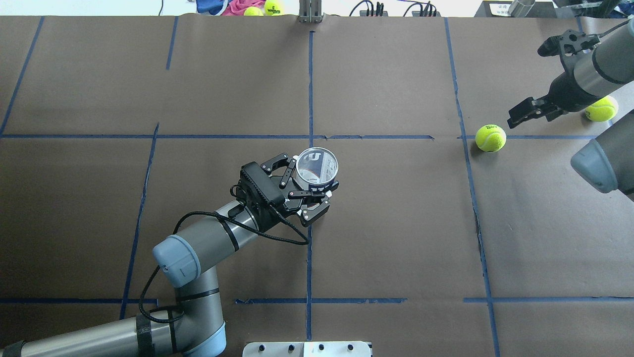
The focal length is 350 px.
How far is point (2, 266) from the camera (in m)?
0.767
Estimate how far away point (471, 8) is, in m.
1.192
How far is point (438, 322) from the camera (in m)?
0.742
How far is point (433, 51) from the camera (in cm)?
99.6
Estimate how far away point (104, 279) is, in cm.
76.4
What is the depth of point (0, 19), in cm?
103.4
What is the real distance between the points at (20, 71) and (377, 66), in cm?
99.2
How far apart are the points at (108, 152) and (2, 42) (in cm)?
49.9
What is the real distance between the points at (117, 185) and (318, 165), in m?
0.510
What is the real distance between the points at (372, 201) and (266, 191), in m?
0.384
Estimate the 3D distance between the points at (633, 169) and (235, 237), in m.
0.594
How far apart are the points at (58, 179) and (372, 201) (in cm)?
77.2
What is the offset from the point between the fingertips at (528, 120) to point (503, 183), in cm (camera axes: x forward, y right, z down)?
10.4, 0.2, 13.7
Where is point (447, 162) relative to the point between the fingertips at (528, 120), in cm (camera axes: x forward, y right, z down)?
12.6, -12.9, 8.6
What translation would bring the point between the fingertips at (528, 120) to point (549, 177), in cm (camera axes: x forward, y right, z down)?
11.1, 11.8, 12.3
